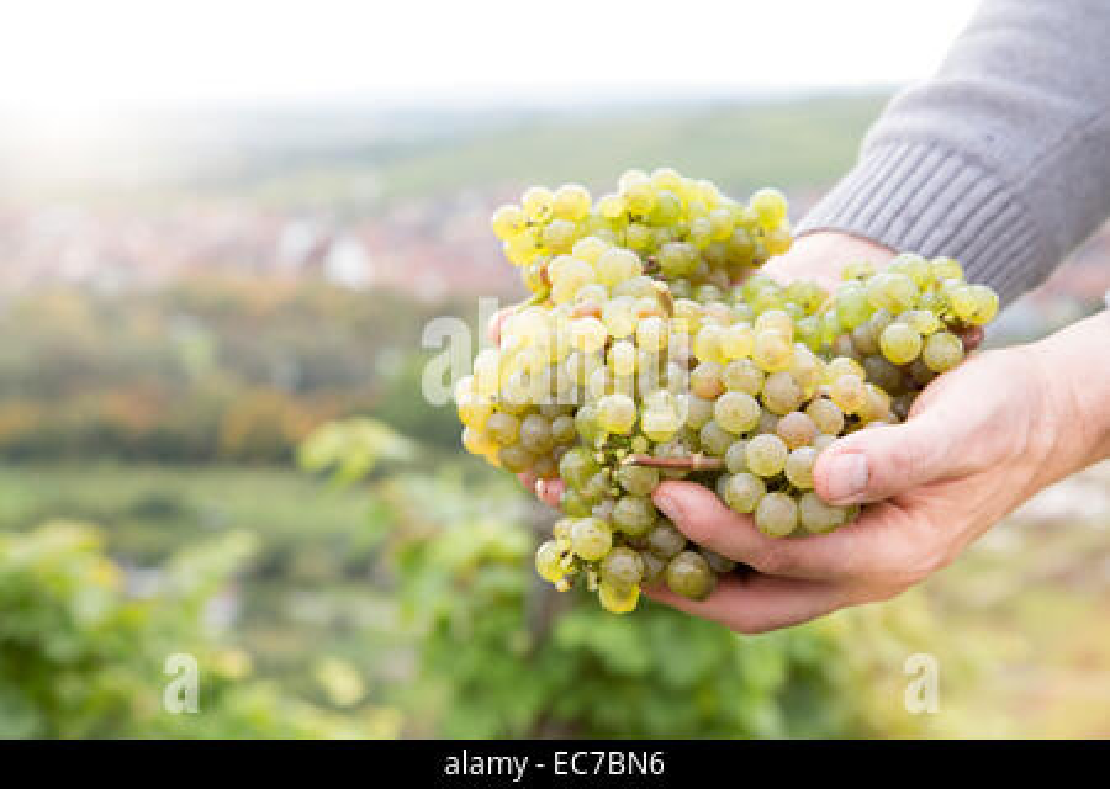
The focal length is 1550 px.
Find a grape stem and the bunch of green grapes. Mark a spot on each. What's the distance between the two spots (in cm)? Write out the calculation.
Grape stem: at (677, 462), depth ≈ 53.0 cm
Bunch of green grapes: at (689, 368), depth ≈ 54.9 cm
Gap across the image ≈ 3.3 cm
Depth gap = 54.9 - 53.0 = 1.9 cm
Total distance = √(gap across the image² + depth gap²) = √(3.3² + 1.9²) = 3.8 cm
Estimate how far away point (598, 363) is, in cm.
54.1
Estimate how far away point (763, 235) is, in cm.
62.9
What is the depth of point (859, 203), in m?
0.69
